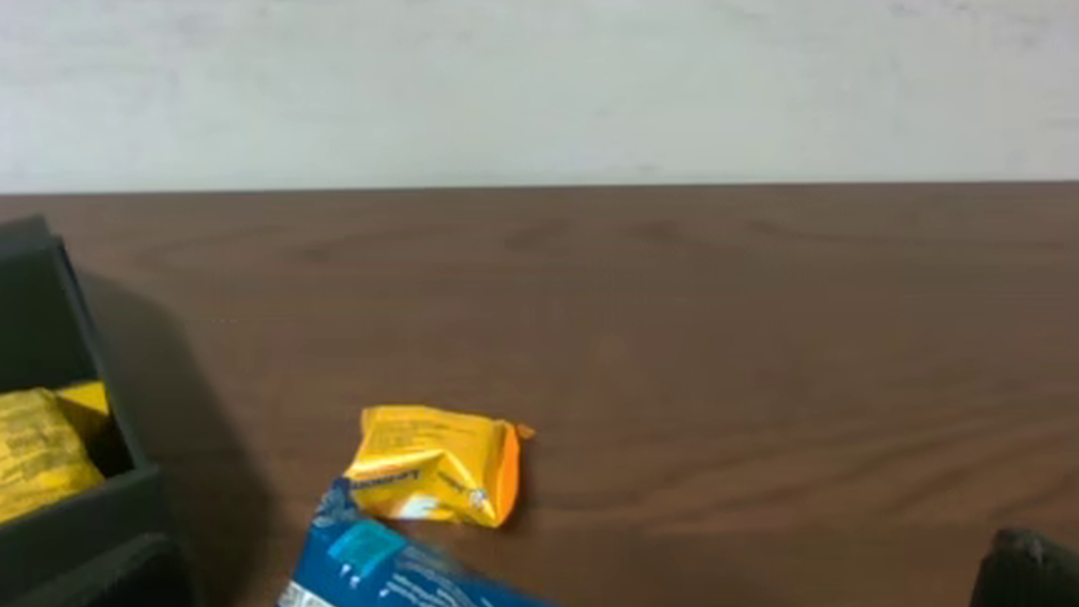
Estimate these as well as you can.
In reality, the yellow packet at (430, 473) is 0.041 m wide.
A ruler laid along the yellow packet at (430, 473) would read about 0.061 m.
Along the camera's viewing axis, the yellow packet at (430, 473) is 0.308 m out.
